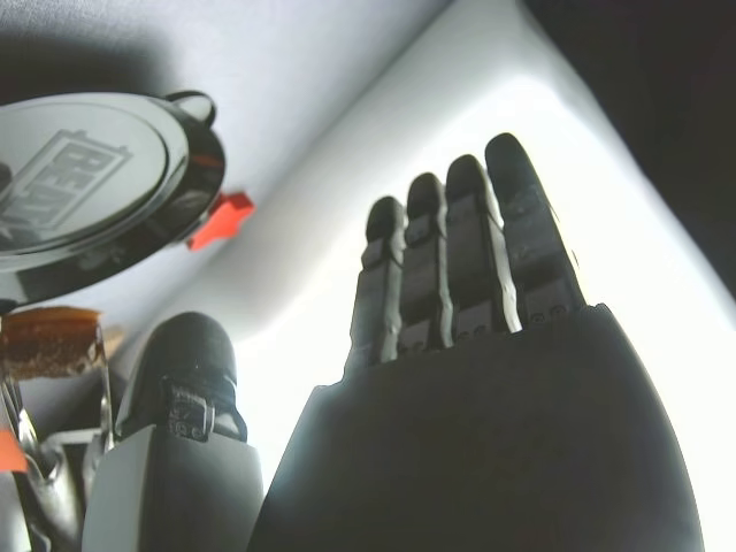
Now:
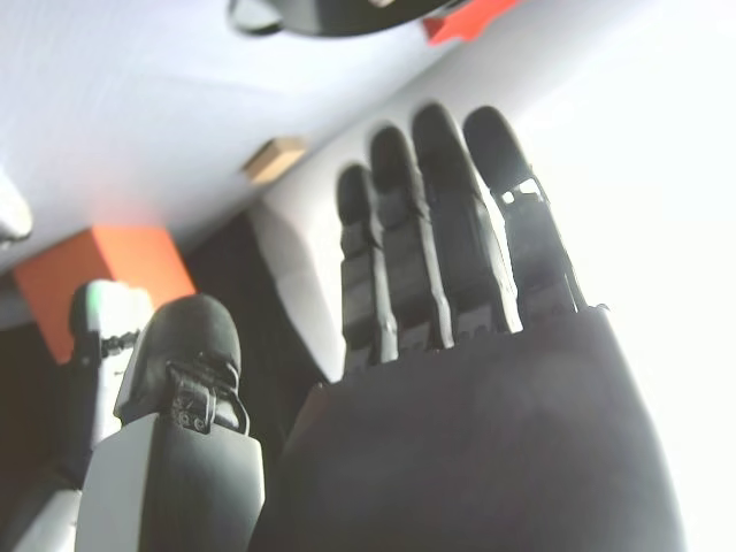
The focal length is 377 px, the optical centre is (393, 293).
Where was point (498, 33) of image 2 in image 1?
[262, 220]
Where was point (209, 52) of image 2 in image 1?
out of view
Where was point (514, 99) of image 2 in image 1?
[292, 263]
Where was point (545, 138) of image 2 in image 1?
[325, 286]
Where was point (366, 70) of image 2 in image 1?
[150, 274]
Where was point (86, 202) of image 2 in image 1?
out of view
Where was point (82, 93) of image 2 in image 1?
out of view
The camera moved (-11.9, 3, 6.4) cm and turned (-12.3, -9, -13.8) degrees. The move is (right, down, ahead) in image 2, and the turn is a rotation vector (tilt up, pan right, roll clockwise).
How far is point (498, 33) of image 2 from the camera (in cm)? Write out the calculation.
Same point in image 1: (262, 220)
Lens distortion: small
Corrected for the turn = (262, 220) rotated by (12.3, 9, 13.8) degrees = (349, 112)
Parallax in x = 349 - 498 = -149 px
Pixels from centre = 349 - 393 = -44 px
Depth = (focal length * move right - pixels from centre * move ahead) / parallax = (377 * (-11.9) - (-44) * 6.4) / (-149) = (-4486.3 - (-281.6)) / (-149) = -4204.7 / (-149) = 28.2 cm
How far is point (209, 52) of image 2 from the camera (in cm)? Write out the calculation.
Same point in image 1: out of view, so can't triangulate
Estimated depth: about 19.0 cm
